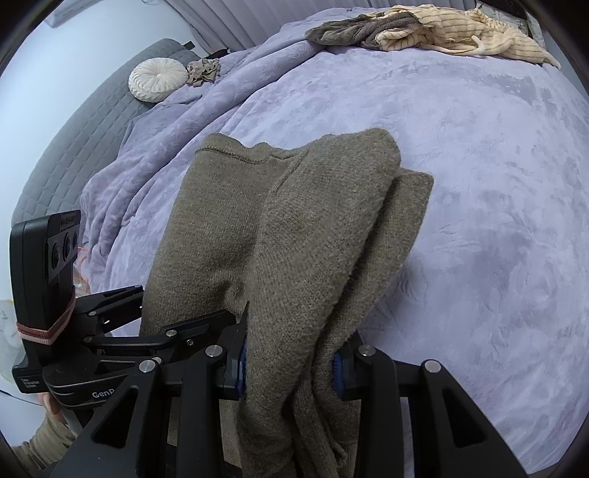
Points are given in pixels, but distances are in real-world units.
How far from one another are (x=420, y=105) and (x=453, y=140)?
0.093 metres

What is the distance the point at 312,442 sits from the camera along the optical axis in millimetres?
80

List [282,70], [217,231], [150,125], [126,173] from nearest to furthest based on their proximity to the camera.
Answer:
[217,231] → [282,70] → [126,173] → [150,125]

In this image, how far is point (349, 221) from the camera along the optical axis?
0.090m

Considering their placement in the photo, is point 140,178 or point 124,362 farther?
point 140,178

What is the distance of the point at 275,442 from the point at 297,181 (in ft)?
0.446

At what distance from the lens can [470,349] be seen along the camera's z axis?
0.126 metres

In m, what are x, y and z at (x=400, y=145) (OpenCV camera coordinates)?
(0.144, -0.136, 0.244)

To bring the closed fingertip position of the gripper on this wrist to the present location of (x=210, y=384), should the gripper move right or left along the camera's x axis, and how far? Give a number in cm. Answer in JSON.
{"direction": "left", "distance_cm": 2.7}

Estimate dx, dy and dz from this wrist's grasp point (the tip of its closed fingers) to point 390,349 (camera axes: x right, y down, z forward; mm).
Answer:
(82, 44, 31)

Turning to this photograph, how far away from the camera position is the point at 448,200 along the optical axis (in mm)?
186

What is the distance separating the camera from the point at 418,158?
225 millimetres

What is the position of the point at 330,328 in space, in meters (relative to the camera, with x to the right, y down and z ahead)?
(0.017, 0.031, 0.086)

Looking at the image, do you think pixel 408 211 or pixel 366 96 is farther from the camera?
pixel 366 96

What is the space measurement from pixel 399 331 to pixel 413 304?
25mm

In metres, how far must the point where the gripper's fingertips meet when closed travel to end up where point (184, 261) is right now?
0.093

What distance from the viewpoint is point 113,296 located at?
15.4cm

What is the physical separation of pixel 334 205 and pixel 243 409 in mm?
98

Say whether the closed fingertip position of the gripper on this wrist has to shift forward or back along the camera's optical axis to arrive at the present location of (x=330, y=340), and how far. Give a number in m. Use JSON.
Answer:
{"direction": "back", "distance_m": 0.044}

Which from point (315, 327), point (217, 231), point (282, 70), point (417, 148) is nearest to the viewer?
point (315, 327)

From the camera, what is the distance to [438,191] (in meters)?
0.195

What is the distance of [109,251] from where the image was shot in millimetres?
528

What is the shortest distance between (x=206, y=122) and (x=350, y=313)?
61.2 centimetres

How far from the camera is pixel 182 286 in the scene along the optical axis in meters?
0.156

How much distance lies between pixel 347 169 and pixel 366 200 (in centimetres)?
2.0

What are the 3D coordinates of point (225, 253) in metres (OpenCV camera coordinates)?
(-0.047, 0.001, 0.163)

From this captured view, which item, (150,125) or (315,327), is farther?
(150,125)
